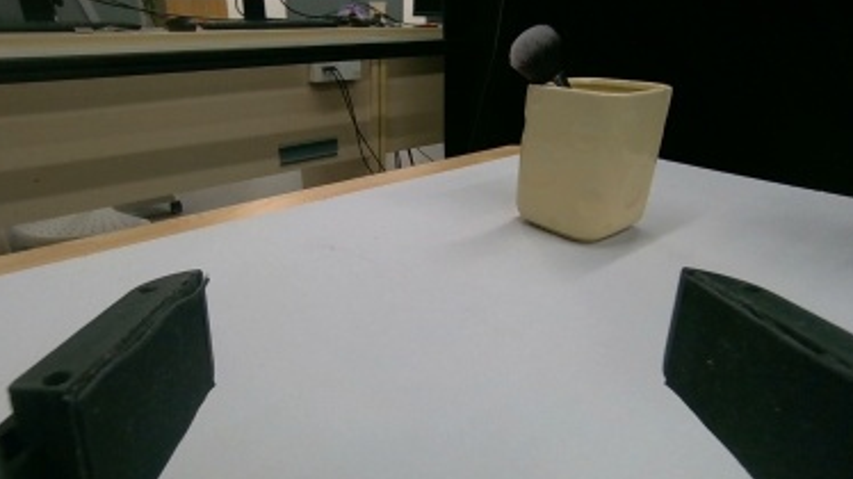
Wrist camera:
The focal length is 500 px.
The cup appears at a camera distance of 34.2 cm.
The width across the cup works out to 9.7 cm.
